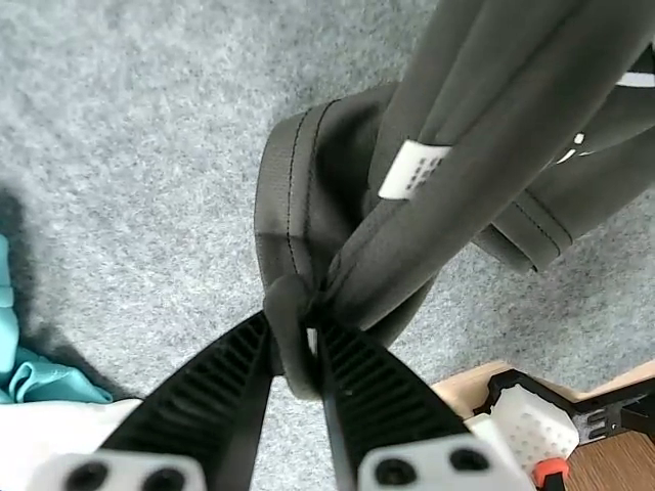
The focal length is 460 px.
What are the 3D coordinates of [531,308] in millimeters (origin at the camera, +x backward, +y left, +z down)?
(-222, -103, 32)

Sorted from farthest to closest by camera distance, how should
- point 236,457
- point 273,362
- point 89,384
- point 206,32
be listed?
1. point 89,384
2. point 206,32
3. point 273,362
4. point 236,457

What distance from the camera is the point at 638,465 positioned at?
0.963 feet

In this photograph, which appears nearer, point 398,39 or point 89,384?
point 398,39

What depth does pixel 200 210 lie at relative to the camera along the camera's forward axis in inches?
6.96

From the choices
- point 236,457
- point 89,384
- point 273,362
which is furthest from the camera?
point 89,384

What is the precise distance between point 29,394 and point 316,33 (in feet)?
0.61

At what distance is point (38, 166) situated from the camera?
162 mm

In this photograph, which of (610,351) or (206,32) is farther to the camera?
(610,351)

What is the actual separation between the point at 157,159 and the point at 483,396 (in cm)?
21.6

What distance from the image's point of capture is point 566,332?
0.765 ft

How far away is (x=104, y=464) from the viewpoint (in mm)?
74

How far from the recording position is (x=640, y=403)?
0.28m

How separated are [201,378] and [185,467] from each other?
0.03 meters

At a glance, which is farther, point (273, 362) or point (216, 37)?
point (216, 37)

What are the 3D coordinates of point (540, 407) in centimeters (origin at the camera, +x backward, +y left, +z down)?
(-24.6, -11.9, 8.8)

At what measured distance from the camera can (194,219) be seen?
179 millimetres

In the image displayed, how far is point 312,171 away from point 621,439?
292 mm

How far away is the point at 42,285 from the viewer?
0.618ft

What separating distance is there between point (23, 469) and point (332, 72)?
214 millimetres

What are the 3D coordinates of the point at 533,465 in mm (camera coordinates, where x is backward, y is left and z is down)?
(-250, -117, 120)

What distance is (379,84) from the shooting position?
15.8 cm

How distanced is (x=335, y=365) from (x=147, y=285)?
11.6cm
